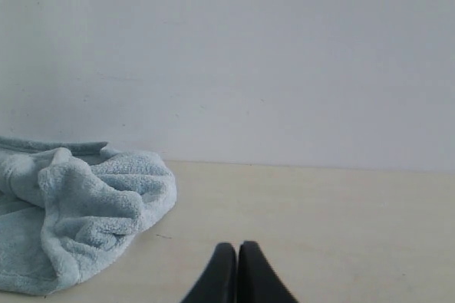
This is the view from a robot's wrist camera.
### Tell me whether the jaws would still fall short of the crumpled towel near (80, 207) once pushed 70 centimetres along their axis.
No.

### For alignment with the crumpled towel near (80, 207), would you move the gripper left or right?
My answer: left.

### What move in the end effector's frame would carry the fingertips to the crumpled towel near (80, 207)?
Move 18.9 centimetres left, 13.2 centimetres down and 31.5 centimetres forward.

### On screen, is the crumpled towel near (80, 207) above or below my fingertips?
The crumpled towel near (80, 207) appears above the fingertips in the photo.

